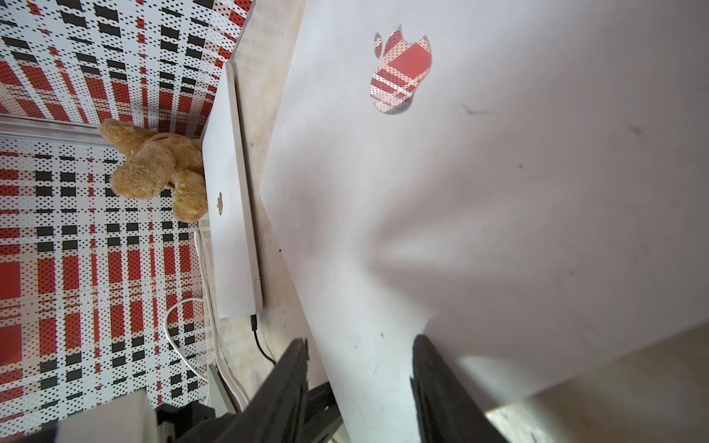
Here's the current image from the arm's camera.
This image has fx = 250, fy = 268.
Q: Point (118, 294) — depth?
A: Looks like 595 millimeters.
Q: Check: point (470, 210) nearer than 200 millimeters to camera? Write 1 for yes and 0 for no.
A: 1
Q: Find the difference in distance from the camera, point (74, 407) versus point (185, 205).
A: 76 millimeters more distance.
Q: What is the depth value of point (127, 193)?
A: 408 millimeters.
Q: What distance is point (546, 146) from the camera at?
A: 65 millimeters or so.
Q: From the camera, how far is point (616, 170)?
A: The depth is 56 millimeters.
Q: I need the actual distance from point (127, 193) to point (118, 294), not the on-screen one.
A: I get 342 millimeters.
